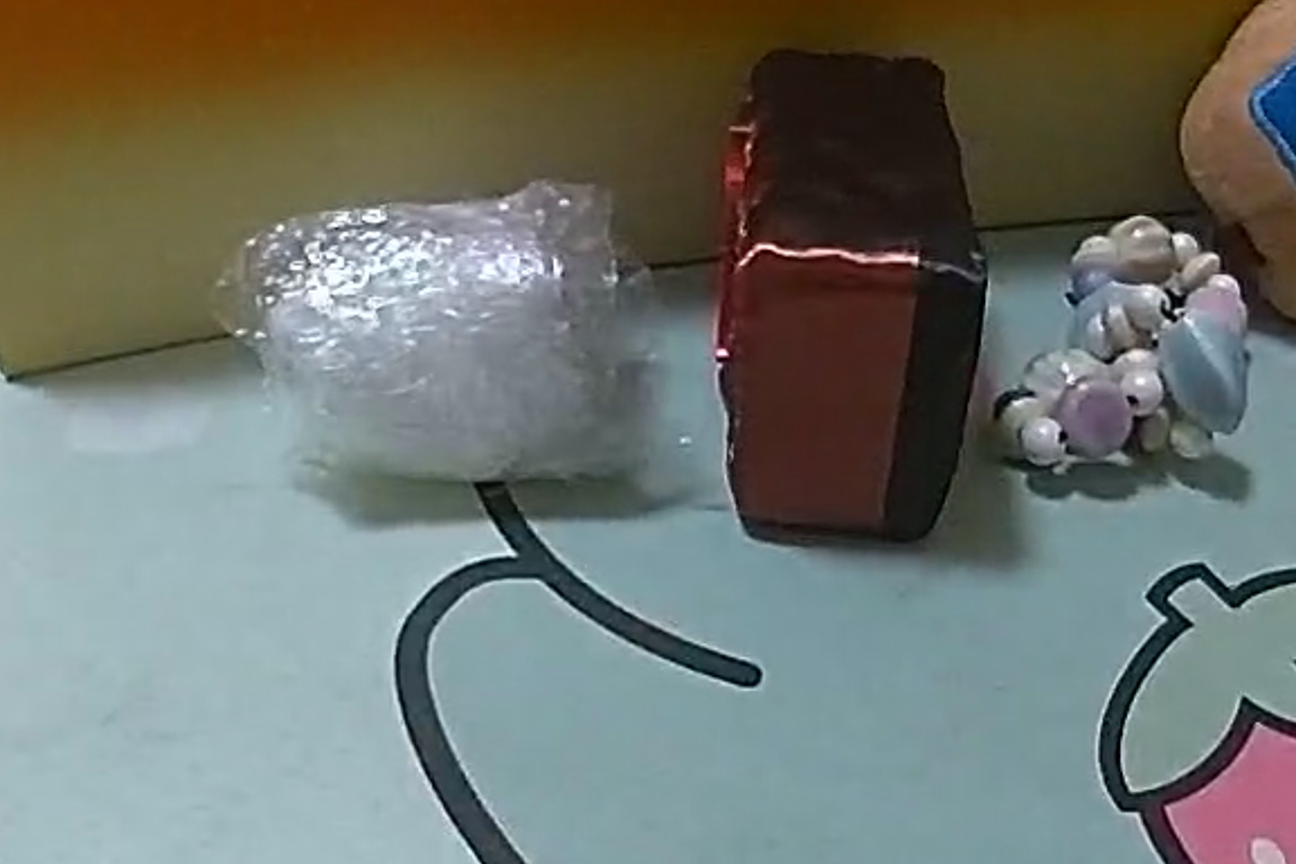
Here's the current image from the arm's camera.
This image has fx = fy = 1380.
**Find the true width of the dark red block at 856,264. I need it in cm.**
2.7 cm or so.

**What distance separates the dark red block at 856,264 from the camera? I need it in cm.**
It's roughly 13.3 cm from the lens.

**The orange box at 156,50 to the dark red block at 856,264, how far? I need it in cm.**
Looks like 8.6 cm.

